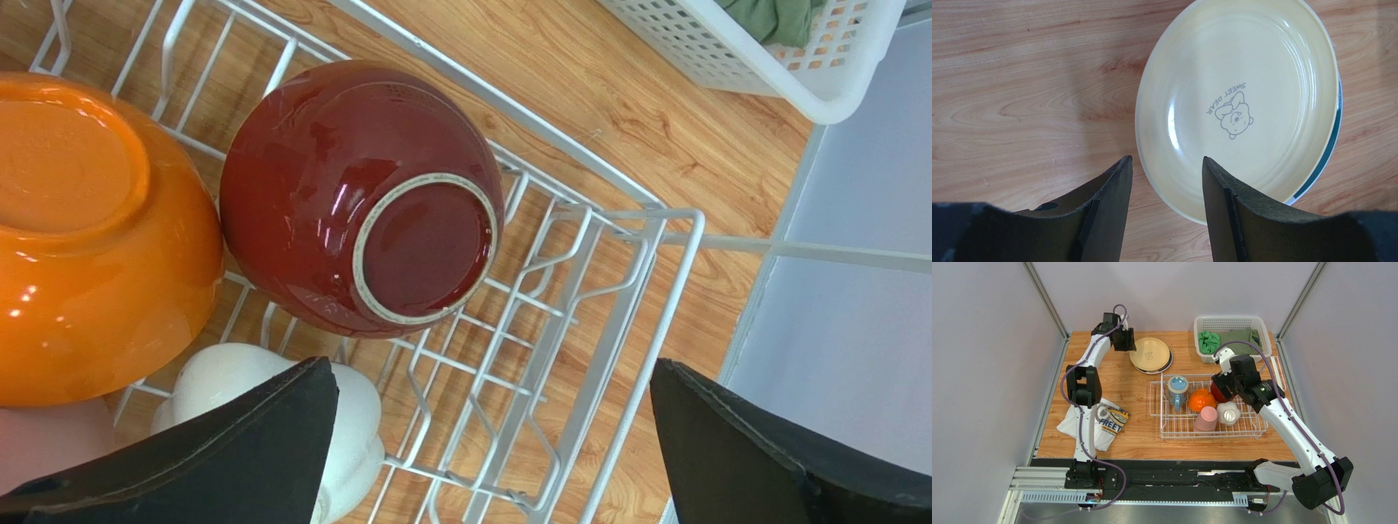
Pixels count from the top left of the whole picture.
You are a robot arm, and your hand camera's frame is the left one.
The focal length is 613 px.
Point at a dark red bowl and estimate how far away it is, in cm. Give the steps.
Location: (354, 194)
Edges: (250, 113), (476, 289)
Size in pixels = √((476 - 250)² + (289 - 113)²) = 286 px
True size ≈ 10.6 cm
Distance = focal length · true size / size in pixels = 613 · 10.6 / 286 = 22.7 cm
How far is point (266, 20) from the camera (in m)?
0.267
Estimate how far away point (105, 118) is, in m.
0.189
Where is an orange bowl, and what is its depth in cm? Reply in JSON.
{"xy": [42, 238], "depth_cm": 16.8}
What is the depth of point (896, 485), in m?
0.072
